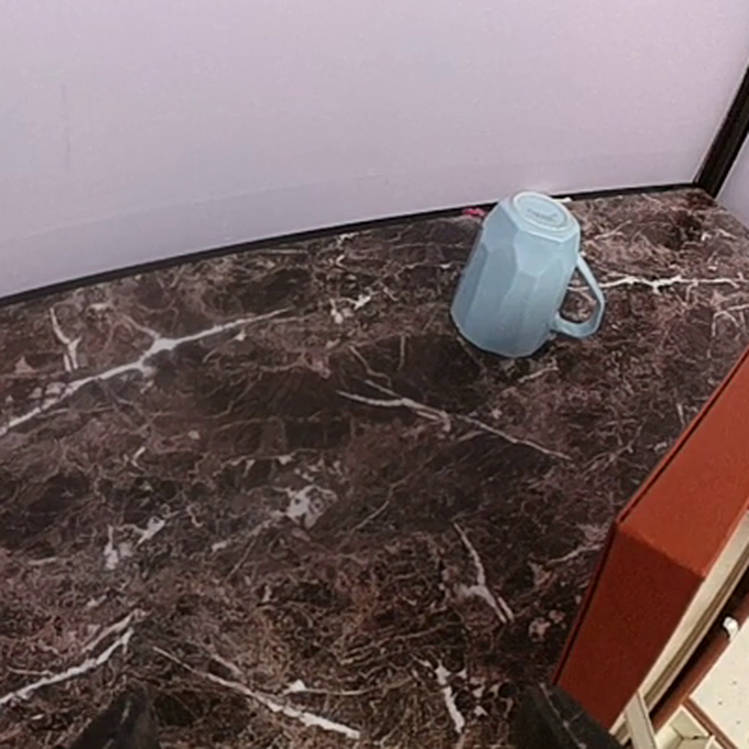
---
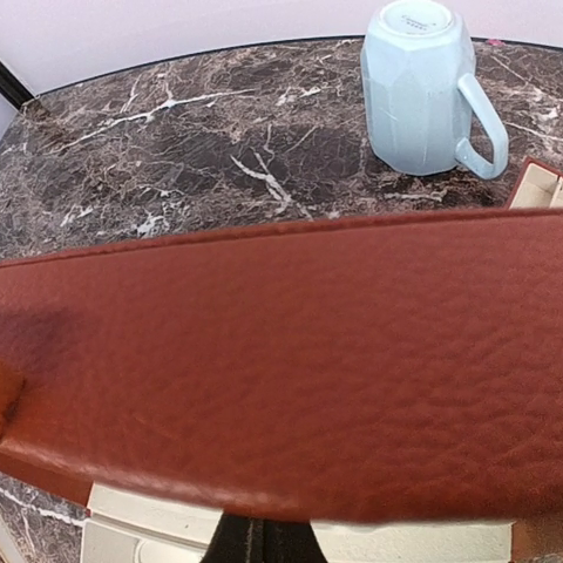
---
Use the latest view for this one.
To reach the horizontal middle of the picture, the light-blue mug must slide left.
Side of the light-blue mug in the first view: right.
